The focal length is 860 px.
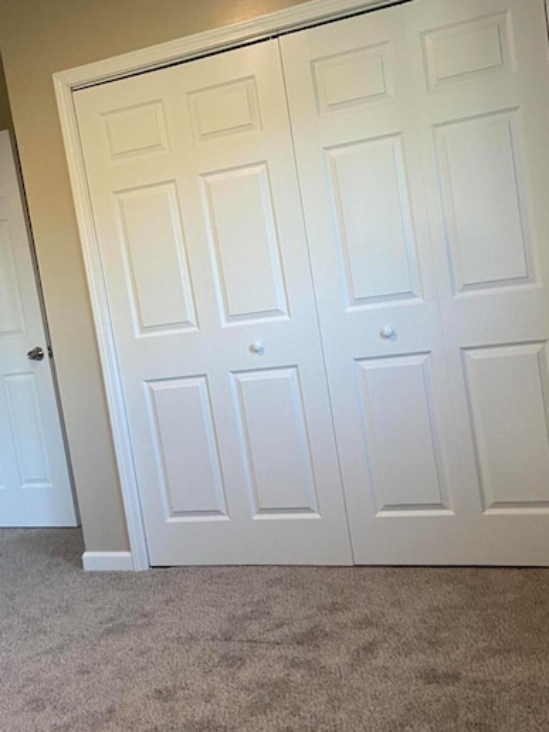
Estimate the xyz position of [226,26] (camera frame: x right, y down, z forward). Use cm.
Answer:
(-17, -122, 305)

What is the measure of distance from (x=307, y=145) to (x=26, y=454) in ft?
7.53

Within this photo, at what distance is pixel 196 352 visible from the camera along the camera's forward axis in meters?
3.33

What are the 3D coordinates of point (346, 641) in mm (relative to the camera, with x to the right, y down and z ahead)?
(217, 837, 2639)

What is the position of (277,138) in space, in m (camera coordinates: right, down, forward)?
(0.01, -0.82, 3.07)

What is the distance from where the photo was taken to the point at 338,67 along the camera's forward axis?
297cm

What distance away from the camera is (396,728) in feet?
7.02

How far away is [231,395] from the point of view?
3319mm

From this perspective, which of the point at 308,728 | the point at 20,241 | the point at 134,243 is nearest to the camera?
the point at 308,728

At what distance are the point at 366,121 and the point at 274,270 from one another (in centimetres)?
62

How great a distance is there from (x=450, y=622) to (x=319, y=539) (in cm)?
72

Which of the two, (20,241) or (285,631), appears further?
(20,241)

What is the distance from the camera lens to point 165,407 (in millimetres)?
3421

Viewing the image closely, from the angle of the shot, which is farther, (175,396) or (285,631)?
(175,396)

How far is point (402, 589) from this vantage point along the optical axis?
118 inches

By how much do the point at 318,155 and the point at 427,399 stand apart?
0.94 metres

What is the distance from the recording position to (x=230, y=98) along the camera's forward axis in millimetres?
3114

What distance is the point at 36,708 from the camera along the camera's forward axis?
2453mm

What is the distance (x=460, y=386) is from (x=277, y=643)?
106 centimetres

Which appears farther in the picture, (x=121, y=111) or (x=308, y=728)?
(x=121, y=111)

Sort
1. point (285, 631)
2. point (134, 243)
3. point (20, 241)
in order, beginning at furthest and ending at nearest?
1. point (20, 241)
2. point (134, 243)
3. point (285, 631)

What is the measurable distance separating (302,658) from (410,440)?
0.90 m

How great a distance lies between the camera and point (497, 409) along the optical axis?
2985mm
